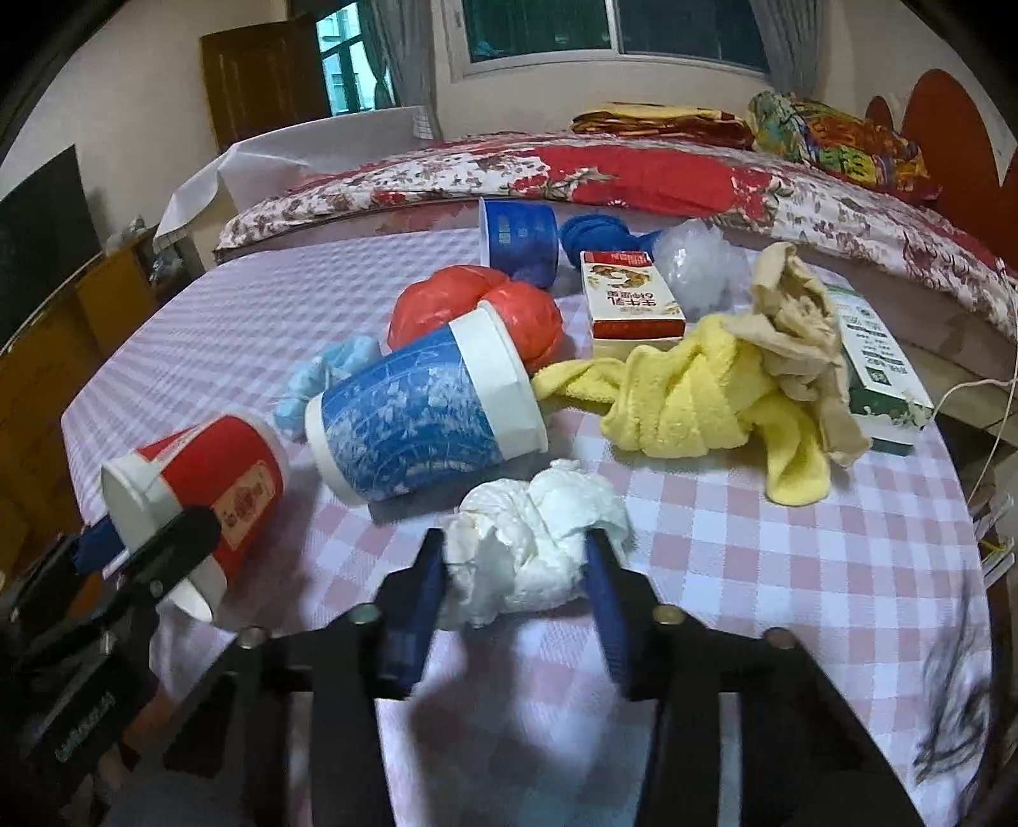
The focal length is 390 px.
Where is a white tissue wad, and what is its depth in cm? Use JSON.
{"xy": [514, 538], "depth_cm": 11.4}
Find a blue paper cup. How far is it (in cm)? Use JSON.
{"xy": [450, 403], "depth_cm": 13.1}
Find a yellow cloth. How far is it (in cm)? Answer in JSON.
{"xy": [698, 397], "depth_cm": 13.2}
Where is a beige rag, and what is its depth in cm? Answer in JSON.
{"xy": [793, 320], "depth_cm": 10.3}
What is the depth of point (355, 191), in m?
0.501
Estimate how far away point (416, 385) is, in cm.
13.3
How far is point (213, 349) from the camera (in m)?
0.337
